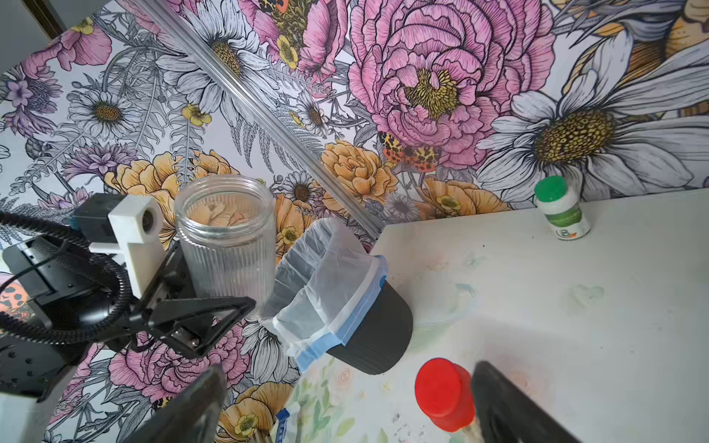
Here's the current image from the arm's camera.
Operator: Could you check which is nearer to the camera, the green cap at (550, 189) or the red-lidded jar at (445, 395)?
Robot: the red-lidded jar
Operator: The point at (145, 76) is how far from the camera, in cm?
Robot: ~63.4cm
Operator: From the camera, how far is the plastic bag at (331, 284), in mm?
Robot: ~394mm
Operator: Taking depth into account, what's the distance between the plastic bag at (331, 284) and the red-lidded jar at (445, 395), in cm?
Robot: ~20.2cm
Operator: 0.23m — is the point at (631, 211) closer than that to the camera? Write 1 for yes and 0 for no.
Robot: 0
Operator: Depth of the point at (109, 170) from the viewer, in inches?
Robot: ~23.4in
